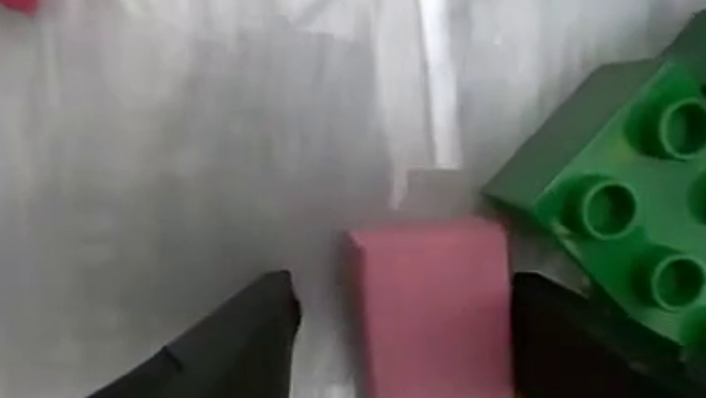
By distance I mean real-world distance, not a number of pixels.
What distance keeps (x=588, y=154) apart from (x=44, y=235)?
84mm

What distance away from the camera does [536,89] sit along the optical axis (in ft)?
0.34

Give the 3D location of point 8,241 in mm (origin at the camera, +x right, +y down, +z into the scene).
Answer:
(-55, 7, 95)

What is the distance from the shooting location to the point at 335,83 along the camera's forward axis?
0.326 feet

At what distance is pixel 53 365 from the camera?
0.10 meters

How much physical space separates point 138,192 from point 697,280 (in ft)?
0.28

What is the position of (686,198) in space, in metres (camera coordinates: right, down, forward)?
(0.048, 0.000, 0.090)

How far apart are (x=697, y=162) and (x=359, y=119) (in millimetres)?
51

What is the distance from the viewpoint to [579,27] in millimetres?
104

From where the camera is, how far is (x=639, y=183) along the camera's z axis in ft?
0.29

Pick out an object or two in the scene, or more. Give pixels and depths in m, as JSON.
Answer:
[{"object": "pink block", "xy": [432, 355], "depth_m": 0.093}]

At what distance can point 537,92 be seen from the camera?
0.343 ft

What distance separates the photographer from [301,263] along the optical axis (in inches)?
4.05

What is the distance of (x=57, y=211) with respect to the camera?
96mm

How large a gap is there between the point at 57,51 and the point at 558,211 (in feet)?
0.26
